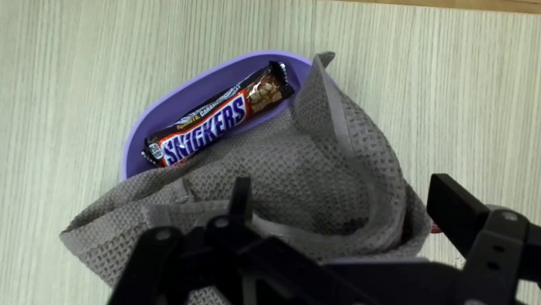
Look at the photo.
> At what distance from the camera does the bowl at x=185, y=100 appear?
Roughly 26.5 centimeters
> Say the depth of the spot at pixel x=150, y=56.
Roughly 28.7 centimeters
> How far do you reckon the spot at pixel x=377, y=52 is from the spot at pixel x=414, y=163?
Roughly 9.9 centimeters
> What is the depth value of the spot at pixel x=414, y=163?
Roughly 27.3 centimeters
